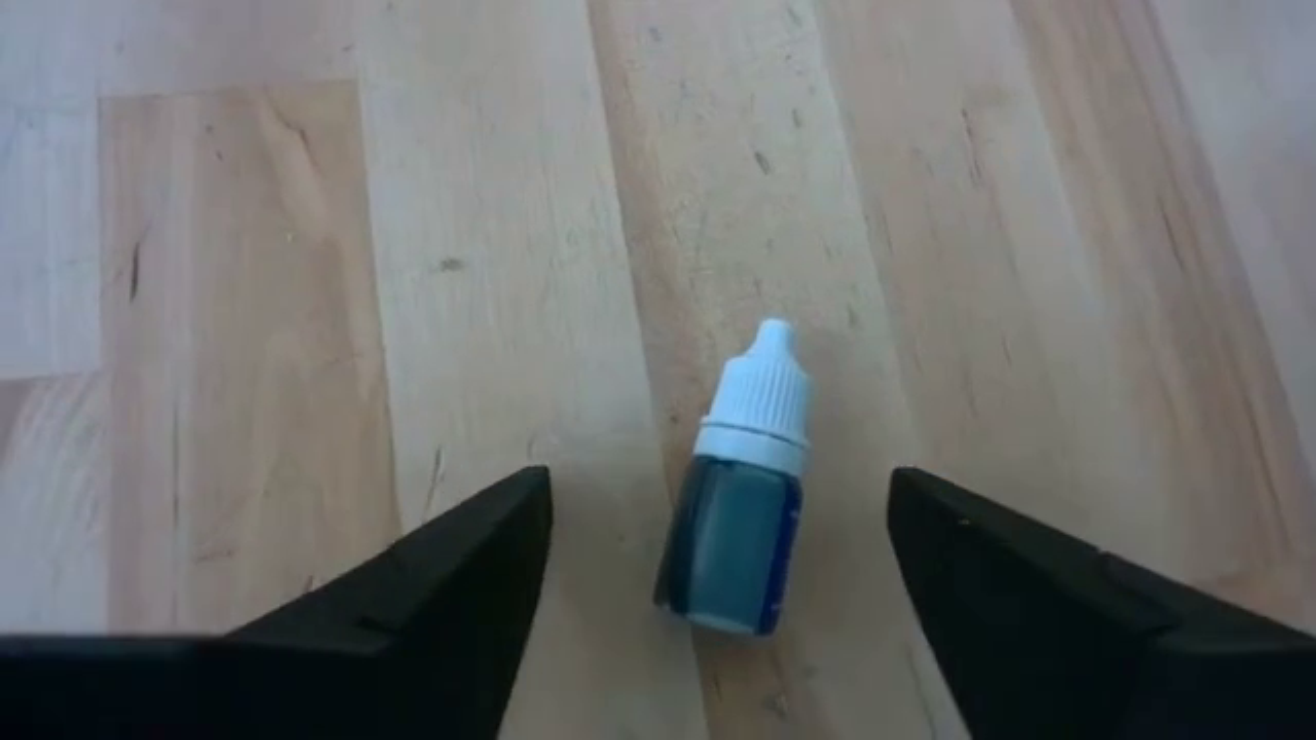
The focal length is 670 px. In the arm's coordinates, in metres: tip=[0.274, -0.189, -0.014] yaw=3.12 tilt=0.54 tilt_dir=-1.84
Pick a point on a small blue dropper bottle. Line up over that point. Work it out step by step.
Small blue dropper bottle: at (737, 514)
Going straight down, the gripper lands at: (725, 492)
Gap right in the image ≈ -0.002 m
Gap up in the image ≈ -0.003 m
Image right, in the arm's axes = (cos(yaw), sin(yaw)) = (cos(3.12), sin(3.12)) = (-1.000, 0.022)
Image up, in the arm's axes = (-sin(yaw), cos(yaw)) = (-0.022, -1.000)
Move = gap right × image right + gap up × image up = -0.002 × (-1.000, 0.022) + (-0.003) × (-0.022, -1.000) = (0.002, 0.003) m
New position = tip + move = (0.274, -0.189) + (0.002, 0.003) = (0.276, -0.186) m
Length of the move = √(0.002² + 0.003²) = 0.004 m
Lined up before the move (within 0.02 m)? 0.004 < 0.02, so yes
